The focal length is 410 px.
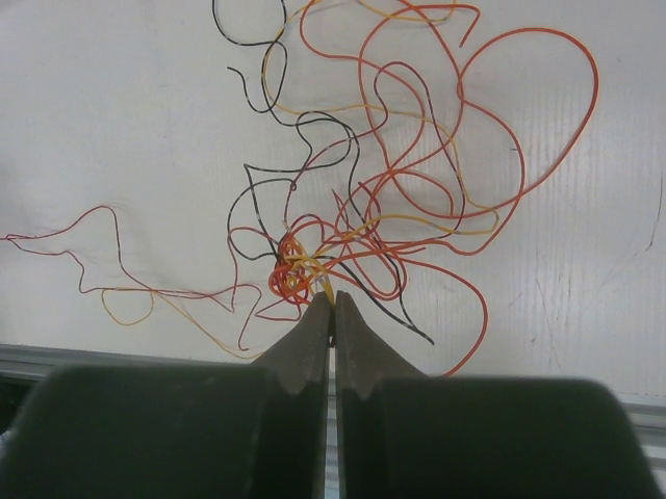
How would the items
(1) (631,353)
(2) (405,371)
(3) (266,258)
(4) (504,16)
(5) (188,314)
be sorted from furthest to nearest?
(5) (188,314) → (3) (266,258) → (1) (631,353) → (4) (504,16) → (2) (405,371)

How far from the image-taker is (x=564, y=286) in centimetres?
30.6

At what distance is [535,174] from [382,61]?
0.457 ft

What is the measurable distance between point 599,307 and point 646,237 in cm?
5.8

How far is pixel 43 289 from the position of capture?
0.479 metres

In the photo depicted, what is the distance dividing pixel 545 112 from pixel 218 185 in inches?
10.73

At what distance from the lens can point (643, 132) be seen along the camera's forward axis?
262 millimetres

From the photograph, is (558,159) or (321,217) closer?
(558,159)

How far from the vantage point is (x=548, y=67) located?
270 millimetres

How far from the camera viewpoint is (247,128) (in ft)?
1.157

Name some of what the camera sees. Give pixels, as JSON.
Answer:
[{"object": "yellow strand", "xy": [328, 288]}]

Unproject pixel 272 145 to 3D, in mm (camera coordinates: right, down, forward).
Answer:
(-56, -93, 349)

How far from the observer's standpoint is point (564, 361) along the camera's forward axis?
0.312 metres

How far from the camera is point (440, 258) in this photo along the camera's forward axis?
326 mm

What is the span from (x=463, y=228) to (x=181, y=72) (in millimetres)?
279

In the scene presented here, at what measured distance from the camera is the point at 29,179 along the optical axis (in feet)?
1.464

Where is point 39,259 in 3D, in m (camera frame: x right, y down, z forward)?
(-0.350, 0.007, 0.470)

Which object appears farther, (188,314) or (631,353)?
(188,314)
